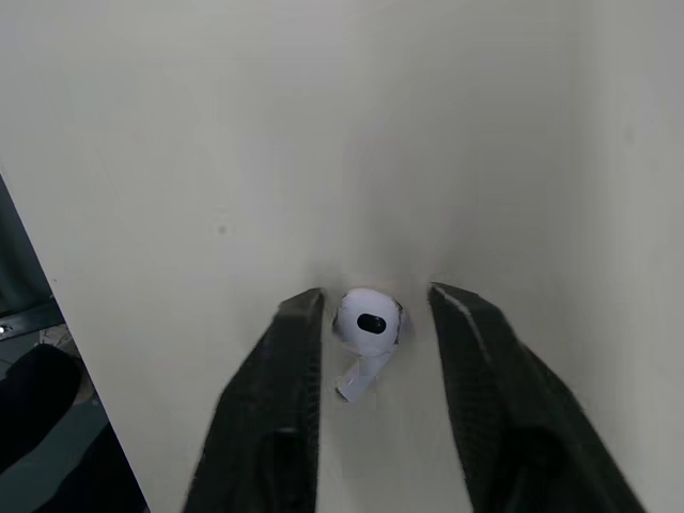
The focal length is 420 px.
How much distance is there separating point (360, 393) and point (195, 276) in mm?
53

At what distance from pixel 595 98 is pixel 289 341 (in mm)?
81

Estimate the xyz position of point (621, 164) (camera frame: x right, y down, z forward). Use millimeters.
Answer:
(62, -20, 92)

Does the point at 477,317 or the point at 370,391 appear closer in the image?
the point at 477,317

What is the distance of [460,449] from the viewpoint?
0.258 feet

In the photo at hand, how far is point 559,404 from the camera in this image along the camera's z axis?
0.209 feet

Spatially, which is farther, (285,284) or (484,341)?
(285,284)

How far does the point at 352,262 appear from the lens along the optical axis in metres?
0.10

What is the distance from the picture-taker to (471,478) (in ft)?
0.23

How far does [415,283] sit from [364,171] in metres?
0.03

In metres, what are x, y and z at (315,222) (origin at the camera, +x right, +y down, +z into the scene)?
(-0.006, -0.008, 0.102)

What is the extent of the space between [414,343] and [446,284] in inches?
0.74

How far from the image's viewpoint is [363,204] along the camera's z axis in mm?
99

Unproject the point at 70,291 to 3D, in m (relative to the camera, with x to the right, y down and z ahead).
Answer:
(-0.076, 0.010, 0.115)

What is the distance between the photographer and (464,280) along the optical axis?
10.1 cm

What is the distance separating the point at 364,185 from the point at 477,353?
0.05m

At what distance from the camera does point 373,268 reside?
103 mm

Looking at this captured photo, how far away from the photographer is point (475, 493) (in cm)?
7.0

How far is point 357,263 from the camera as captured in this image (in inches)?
4.07

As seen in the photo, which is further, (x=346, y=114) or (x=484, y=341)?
(x=346, y=114)
